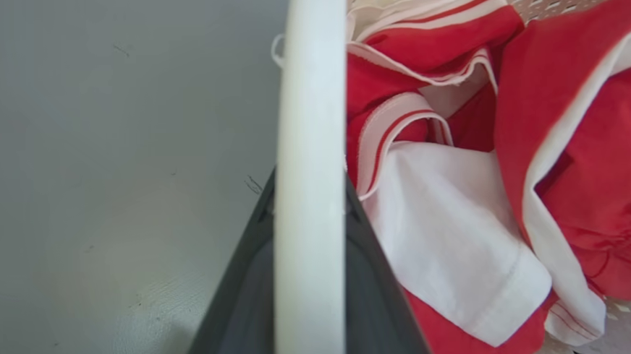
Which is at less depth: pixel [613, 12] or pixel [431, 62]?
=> pixel [613, 12]
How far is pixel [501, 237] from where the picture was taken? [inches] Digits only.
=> 6.3
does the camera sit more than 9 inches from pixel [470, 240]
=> Nope.
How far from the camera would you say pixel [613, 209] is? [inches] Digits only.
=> 5.8
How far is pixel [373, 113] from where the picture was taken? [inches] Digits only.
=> 6.2
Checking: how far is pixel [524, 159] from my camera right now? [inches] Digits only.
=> 5.7
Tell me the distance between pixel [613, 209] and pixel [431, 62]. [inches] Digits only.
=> 3.8
